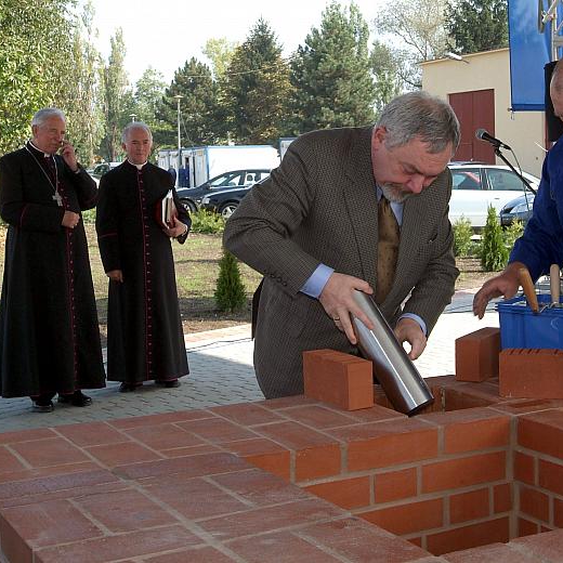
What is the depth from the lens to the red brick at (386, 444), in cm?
210.4
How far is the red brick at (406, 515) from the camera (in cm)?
215.6
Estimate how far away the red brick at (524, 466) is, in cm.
226.4
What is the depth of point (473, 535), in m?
2.258
